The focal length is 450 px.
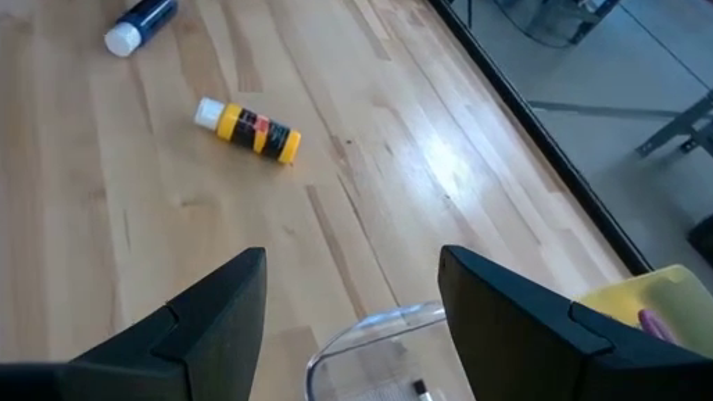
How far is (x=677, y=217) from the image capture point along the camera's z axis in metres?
2.674

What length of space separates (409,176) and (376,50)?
0.772 ft

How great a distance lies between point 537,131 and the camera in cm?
69.3

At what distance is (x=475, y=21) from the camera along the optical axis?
3120 mm

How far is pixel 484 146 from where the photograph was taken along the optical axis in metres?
0.629

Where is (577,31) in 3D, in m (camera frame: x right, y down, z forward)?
(1.652, -1.270, 3.499)

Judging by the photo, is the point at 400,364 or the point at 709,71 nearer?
the point at 400,364

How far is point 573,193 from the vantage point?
2.136ft

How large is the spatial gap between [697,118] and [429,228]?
3172 mm

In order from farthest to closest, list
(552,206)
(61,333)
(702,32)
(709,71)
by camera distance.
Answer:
(702,32)
(709,71)
(552,206)
(61,333)

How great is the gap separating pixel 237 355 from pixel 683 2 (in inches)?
214.58

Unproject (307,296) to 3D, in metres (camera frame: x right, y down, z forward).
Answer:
(-0.041, 0.079, 0.374)

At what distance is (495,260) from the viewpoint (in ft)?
1.645

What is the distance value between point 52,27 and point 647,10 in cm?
484.3

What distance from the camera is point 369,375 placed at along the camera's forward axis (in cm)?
35.8

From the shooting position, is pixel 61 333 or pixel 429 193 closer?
pixel 61 333

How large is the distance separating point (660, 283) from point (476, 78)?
0.388 metres

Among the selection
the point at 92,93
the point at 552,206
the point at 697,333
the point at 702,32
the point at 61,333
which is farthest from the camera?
the point at 702,32

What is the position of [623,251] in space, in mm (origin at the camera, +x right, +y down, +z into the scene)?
(341, 66, 607)

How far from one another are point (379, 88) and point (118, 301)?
0.419 metres

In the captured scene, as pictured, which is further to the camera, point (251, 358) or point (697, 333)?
point (697, 333)

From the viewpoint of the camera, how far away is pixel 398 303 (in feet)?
1.353

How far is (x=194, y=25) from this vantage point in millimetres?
516
